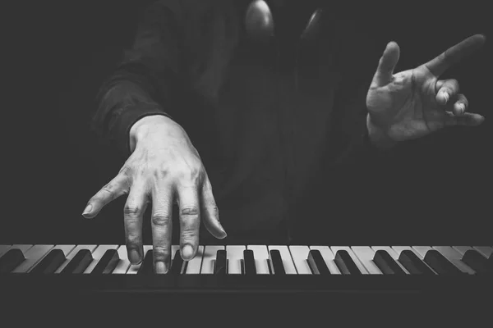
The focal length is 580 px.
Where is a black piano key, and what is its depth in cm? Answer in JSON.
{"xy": [440, 263], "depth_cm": 60.3}
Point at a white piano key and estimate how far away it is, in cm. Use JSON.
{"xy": [74, 254], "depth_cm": 63.6}
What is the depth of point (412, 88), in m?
0.791
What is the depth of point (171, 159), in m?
0.585
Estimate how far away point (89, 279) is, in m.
0.536
